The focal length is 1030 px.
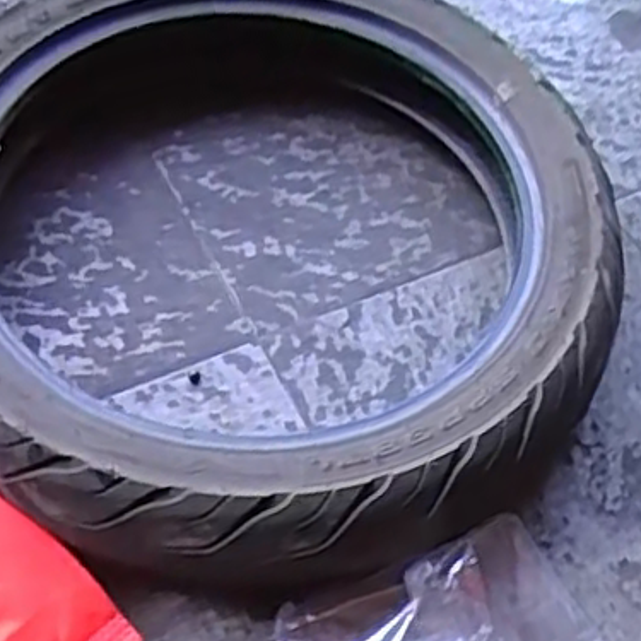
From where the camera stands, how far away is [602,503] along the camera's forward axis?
63.1 cm

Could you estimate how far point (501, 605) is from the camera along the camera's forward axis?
593 mm

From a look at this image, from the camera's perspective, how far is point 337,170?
0.752 meters

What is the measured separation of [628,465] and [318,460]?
22.5 centimetres

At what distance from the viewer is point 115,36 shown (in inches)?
27.91

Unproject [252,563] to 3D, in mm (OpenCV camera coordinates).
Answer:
(-36, 127, 537)

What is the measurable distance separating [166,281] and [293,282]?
0.280 ft

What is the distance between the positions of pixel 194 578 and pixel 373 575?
0.099 metres

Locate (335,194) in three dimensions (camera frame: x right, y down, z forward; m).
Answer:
(0.011, -0.091, 0.743)

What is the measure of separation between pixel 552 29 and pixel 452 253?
23.9 cm

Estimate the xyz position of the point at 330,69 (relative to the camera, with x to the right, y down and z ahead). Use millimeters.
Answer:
(8, -185, 764)

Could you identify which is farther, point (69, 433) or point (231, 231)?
point (231, 231)

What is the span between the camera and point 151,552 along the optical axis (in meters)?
0.541

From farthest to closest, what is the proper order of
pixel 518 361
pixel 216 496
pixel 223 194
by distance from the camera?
pixel 223 194 > pixel 518 361 > pixel 216 496

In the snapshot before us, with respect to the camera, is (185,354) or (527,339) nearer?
(527,339)

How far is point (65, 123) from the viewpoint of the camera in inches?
28.61

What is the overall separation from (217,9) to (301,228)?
0.160 m

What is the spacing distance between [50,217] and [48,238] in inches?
0.62

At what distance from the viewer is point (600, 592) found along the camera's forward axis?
0.602 meters

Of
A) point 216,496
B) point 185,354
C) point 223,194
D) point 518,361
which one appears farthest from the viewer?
point 223,194

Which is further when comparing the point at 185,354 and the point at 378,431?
the point at 185,354

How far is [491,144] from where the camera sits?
0.701 m

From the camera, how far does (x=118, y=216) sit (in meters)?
0.726
